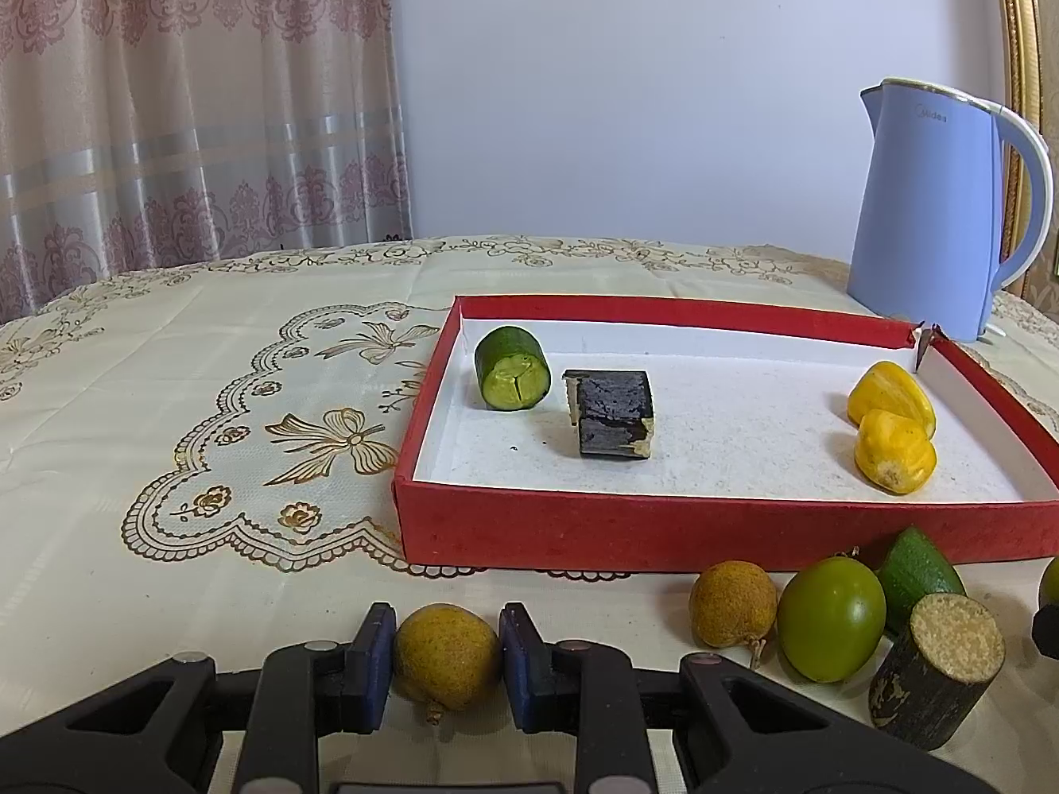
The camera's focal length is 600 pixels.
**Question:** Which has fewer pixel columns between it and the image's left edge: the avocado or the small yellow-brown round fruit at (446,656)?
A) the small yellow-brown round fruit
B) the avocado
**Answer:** A

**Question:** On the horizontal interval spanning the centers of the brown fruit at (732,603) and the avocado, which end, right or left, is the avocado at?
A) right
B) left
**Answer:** A

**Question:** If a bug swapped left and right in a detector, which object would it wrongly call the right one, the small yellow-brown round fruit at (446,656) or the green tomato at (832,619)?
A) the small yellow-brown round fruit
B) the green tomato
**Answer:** A

